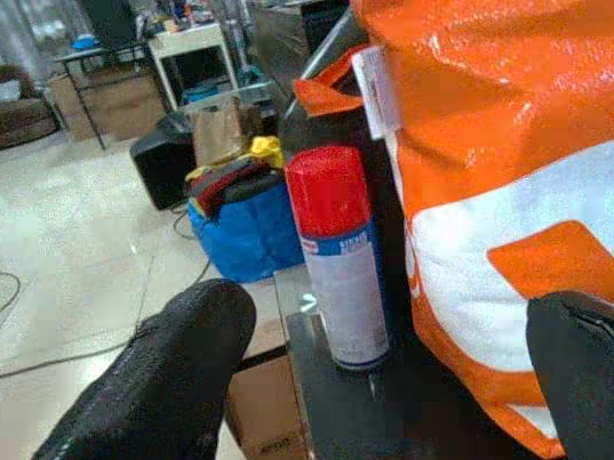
Between the red-capped spray can at x=327, y=183 and the orange bag at x=552, y=151, the nearer to the camera turns out to be the orange bag.
The red-capped spray can at x=327, y=183 is approximately 58 mm in width.
